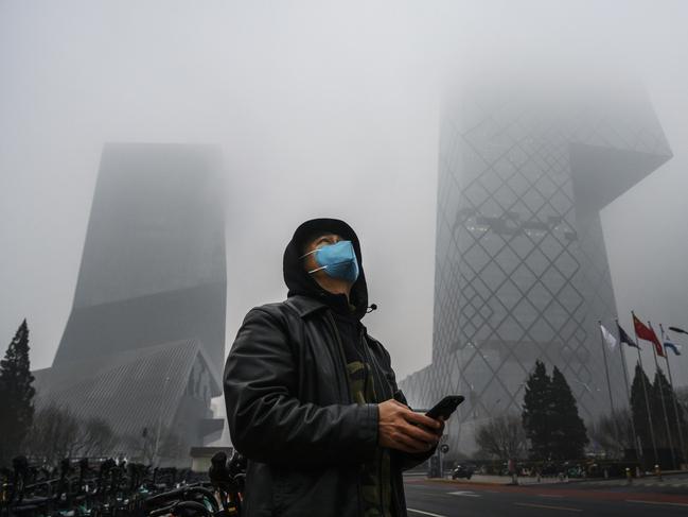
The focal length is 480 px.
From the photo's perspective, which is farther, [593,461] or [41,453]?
[41,453]

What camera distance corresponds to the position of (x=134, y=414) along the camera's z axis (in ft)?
208

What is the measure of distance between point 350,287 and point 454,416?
73254mm

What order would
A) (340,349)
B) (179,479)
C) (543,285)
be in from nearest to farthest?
1. (340,349)
2. (179,479)
3. (543,285)

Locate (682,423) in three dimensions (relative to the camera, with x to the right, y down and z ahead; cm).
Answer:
(2781, 1351, 3909)

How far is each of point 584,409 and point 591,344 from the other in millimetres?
12155

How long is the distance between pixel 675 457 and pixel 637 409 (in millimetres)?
13555

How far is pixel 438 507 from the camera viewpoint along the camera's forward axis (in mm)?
11445

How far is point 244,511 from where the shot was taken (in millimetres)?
1271

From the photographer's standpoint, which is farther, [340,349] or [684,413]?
[684,413]

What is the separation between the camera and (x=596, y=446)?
5612cm

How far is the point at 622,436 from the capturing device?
45.5 meters

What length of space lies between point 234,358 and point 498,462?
4670cm

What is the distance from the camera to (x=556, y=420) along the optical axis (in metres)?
42.2

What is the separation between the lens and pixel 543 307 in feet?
242

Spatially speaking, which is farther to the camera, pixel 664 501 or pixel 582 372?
pixel 582 372

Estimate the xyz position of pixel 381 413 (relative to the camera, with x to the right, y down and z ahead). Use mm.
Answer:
(95, 395, 1212)

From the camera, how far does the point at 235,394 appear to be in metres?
1.24

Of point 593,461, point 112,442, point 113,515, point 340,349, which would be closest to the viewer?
point 340,349

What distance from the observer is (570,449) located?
136 ft

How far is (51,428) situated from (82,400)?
2848 cm

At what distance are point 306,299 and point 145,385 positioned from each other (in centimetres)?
7600

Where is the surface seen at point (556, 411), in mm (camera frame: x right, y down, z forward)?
(19106, 13756, 42844)
